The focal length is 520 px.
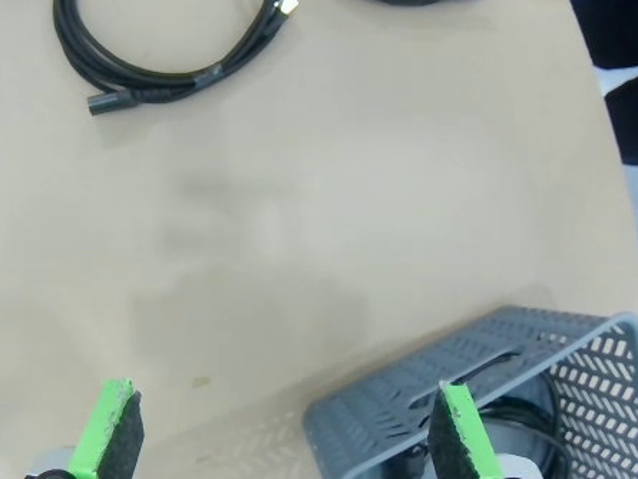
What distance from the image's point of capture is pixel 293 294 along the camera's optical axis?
0.361 meters

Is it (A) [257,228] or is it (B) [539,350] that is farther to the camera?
(A) [257,228]

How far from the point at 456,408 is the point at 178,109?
288 millimetres

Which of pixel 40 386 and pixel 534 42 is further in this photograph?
pixel 534 42

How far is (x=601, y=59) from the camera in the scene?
2.532 ft

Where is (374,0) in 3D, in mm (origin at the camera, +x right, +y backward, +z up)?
(44, -368, 182)

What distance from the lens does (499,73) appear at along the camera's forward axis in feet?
1.286

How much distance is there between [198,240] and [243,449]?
156 millimetres

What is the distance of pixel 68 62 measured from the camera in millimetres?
322

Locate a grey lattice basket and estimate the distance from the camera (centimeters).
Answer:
(485, 340), 34.5 centimeters

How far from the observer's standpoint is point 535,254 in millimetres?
403

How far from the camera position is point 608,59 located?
0.752 m

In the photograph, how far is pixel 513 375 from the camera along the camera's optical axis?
10.55 inches

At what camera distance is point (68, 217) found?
32.7 centimetres

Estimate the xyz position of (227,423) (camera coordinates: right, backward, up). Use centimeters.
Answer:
(-6.5, -35.4, -13.2)

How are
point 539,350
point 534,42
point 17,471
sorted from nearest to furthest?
point 539,350, point 17,471, point 534,42

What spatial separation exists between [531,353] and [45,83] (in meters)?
0.365

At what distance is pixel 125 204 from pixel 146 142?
0.146ft
